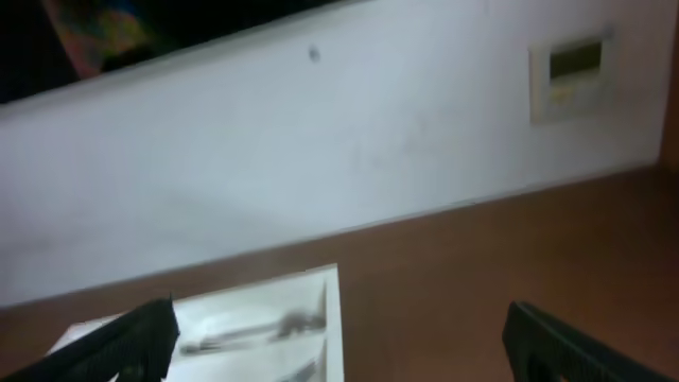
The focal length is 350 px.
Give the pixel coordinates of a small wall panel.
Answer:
(573, 68)

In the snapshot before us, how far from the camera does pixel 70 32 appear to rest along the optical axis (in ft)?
1.82

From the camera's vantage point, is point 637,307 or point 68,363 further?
point 637,307

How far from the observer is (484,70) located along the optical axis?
0.58m

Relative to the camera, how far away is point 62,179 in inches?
25.66

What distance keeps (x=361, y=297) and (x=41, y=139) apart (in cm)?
63.6

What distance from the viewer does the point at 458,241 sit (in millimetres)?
577

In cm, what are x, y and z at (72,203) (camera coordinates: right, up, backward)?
(-51.9, -2.7, -67.1)

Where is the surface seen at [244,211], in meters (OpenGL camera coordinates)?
(-0.181, -0.043, -0.680)

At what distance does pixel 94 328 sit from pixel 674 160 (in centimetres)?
102.3

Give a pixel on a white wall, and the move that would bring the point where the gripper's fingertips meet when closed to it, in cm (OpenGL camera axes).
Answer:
[319,159], offset (-3.0, 9.0, -54.6)

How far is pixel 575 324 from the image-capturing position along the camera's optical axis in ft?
1.27

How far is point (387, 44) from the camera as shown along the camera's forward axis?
1.840 feet

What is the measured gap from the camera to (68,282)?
734 mm

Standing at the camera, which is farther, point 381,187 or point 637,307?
point 381,187

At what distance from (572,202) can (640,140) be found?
0.610 feet

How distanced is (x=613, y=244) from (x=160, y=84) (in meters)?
0.75

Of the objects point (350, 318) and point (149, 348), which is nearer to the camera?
point (149, 348)

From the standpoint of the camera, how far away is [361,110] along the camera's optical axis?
60.6cm
